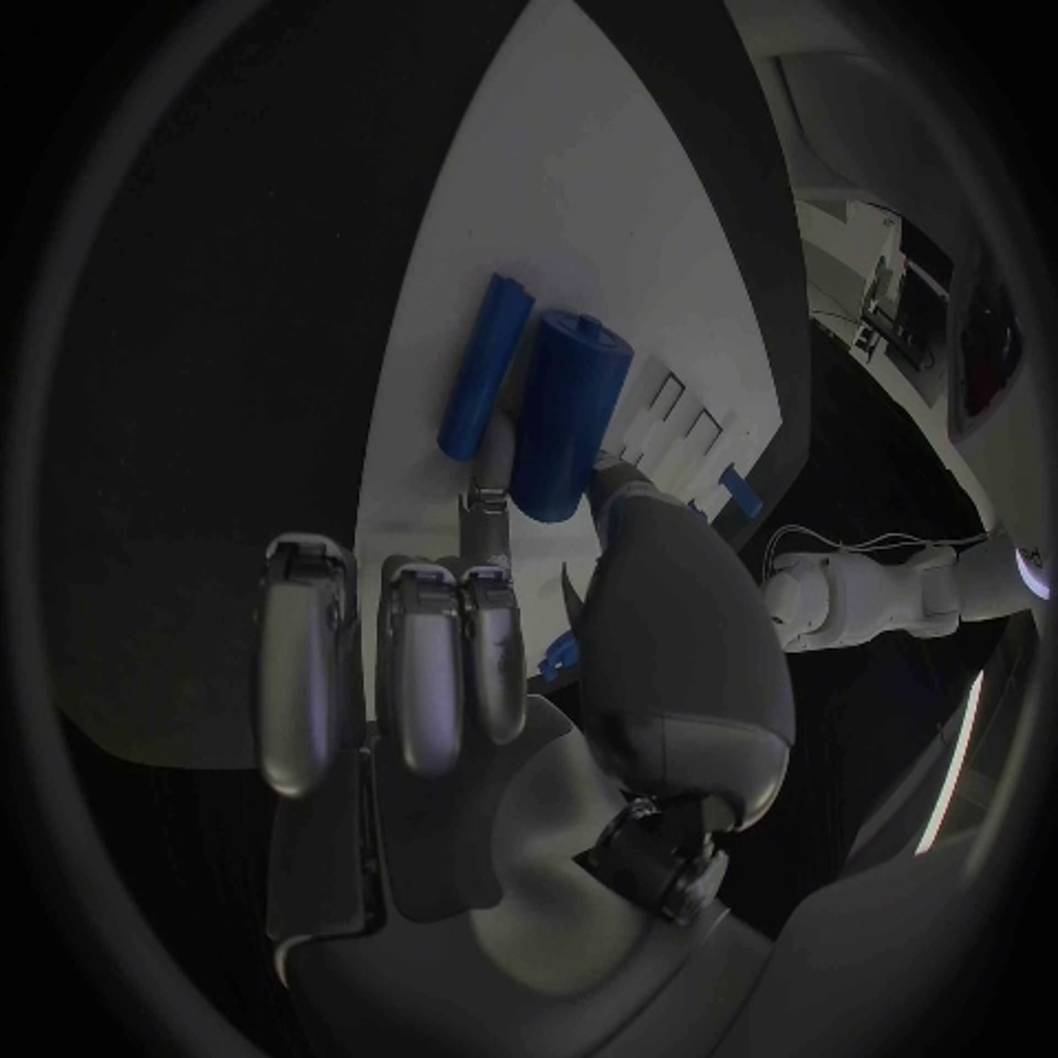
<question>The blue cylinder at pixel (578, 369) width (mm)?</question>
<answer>Roughly 29 millimetres</answer>
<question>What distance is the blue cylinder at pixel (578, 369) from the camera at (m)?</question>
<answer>Roughly 0.085 metres</answer>
